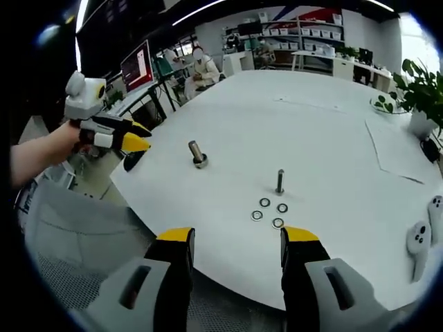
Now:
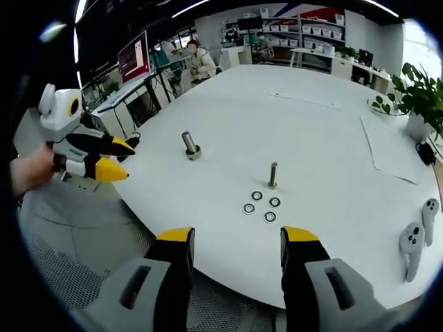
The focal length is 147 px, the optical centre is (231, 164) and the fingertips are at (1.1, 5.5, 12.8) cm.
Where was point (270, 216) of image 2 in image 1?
[278, 222]
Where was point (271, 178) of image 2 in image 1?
[278, 184]
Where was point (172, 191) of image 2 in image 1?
[180, 200]
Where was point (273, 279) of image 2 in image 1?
[276, 282]
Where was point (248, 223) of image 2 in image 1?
[256, 229]
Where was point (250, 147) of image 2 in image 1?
[257, 154]
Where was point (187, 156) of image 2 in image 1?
[194, 165]
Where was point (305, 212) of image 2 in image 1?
[312, 217]
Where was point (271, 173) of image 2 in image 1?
[278, 180]
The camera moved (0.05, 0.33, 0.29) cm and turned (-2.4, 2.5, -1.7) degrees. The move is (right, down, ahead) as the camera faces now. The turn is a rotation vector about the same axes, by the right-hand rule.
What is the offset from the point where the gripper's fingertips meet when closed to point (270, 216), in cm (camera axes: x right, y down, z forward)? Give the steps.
In image 1: (278, 222)
Lens distortion: small
Corrected for the turn = (278, 222) rotated by (2.4, -2.5, 1.7) degrees = (269, 216)
Shift in x = 269 - 270 = -1 px, too small to triangulate
Depth ≈ 22.2 cm
Right of the camera ≈ 6.4 cm
Down from the camera ≈ 8.4 cm
From the fingertips = (right, down, depth) - fingertips = (6.4, 8.4, 22.2) - (1.1, 5.5, 12.8) = (5.3, 2.9, 9.4) cm
Between the fingers? no
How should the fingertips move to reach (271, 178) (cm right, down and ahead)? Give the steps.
In image 1: (278, 184)
Lens distortion: small
Corrected for the turn = (278, 184) rotated by (2.4, -2.5, 1.7) degrees = (270, 179)
Shift in x = 270 - 271 = -1 px, too small to triangulate
Depth ≈ 23.6 cm
Right of the camera ≈ 6.7 cm
Down from the camera ≈ 2.2 cm
From the fingertips = (right, down, depth) - fingertips = (6.7, 2.2, 23.6) - (1.1, 5.5, 12.8) = (5.6, -3.3, 10.8) cm
Between the fingers? no
